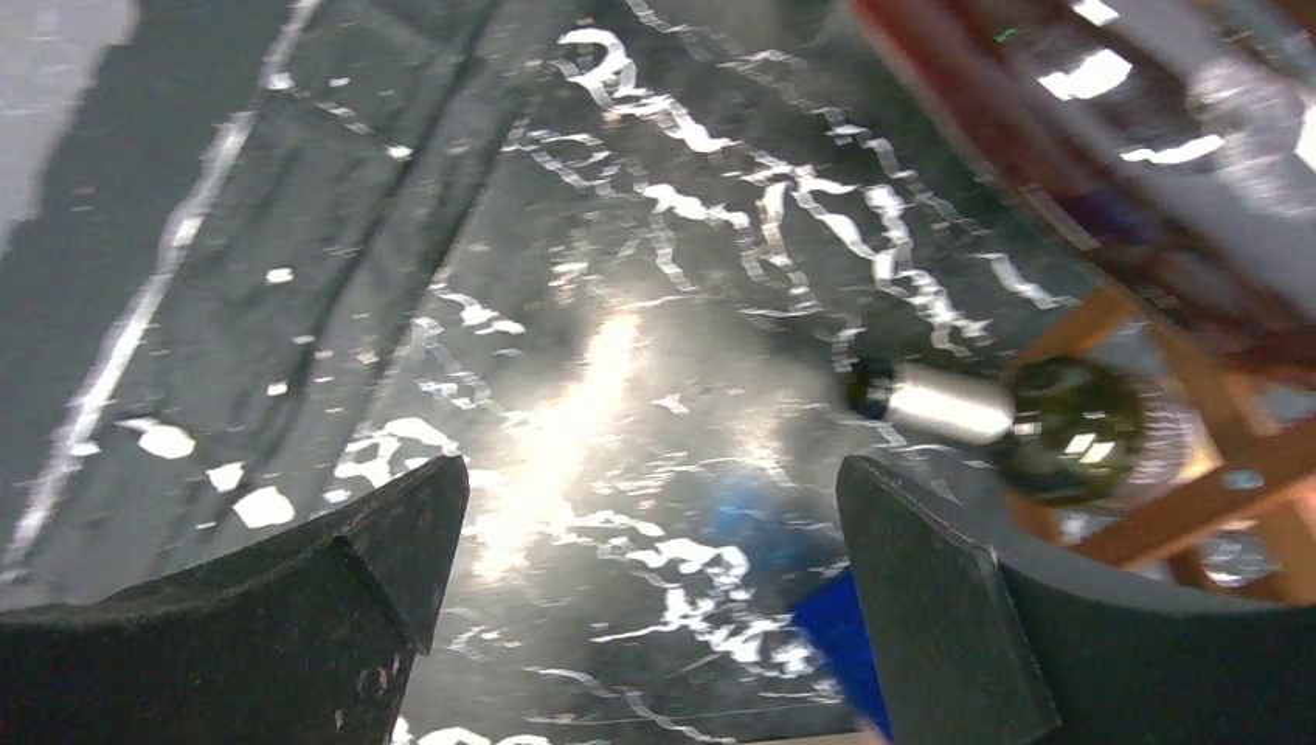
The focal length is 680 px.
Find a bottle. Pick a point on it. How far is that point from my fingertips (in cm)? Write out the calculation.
Where the fingertips would meet: at (650, 465), depth ≈ 14.9 cm
Bottle: at (1090, 435), depth ≈ 29.8 cm
Forward = object depth - fingertip depth = 29.8 - 14.9 = 14.9 cm
Right of the fingertips ≈ 19.4 cm
Down from the fingertips ≈ 0.6 cm
Straight-line distance = √(forward² + right² + down²) = √(14.9² + 19.4² + 0.6²) = 24.5 cm
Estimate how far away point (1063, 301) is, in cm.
40.2
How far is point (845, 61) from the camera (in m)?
0.348
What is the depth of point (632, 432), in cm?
35.3
